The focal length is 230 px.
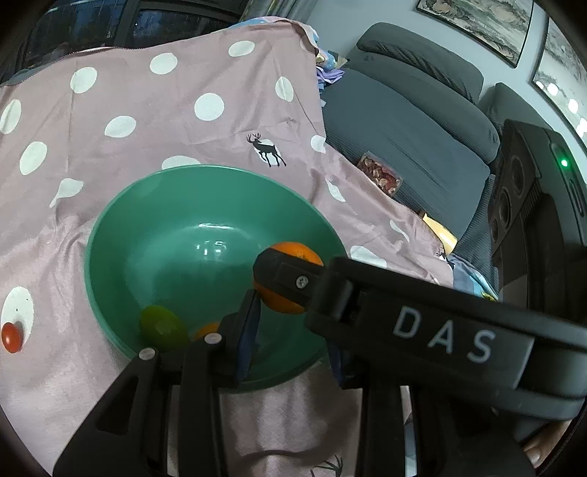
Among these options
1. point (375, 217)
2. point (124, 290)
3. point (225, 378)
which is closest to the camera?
point (225, 378)

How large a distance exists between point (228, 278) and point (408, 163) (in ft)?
1.85

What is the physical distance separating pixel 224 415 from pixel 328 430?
8.7 centimetres

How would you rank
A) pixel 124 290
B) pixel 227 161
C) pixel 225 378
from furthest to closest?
pixel 227 161 > pixel 124 290 > pixel 225 378

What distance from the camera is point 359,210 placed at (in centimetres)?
46.3

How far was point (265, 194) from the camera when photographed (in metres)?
0.23

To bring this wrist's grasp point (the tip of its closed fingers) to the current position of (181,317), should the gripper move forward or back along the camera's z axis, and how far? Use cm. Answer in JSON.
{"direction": "forward", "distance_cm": 4.0}

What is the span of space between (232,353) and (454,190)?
0.69 m

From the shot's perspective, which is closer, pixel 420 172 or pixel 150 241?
pixel 150 241

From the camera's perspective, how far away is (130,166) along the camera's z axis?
0.27m

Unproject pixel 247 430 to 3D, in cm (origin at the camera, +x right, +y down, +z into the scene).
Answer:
(-3.5, 14.4, 12.2)

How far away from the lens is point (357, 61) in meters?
0.70

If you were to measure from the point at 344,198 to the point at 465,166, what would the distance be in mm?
464

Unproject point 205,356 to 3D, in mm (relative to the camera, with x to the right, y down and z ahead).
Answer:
(-30, 39, 65)

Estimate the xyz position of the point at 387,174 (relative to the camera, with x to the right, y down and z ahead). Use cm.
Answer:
(23.6, -16.7, 51.9)

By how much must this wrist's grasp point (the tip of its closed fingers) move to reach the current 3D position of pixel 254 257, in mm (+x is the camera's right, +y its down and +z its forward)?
(-43, -16, 113)

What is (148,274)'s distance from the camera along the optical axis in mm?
179

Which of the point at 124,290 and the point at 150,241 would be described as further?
the point at 150,241

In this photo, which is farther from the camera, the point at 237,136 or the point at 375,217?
the point at 375,217

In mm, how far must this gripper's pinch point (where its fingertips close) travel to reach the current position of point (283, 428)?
114

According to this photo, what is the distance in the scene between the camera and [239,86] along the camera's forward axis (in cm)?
41.2

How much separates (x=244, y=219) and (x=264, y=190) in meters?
0.04

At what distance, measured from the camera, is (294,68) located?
45.1 cm

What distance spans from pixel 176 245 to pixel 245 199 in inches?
3.50

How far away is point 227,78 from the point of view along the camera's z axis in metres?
0.40

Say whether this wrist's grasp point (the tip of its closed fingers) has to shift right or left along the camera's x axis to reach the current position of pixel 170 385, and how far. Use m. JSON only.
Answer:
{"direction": "left", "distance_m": 0.048}

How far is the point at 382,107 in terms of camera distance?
58.9 cm
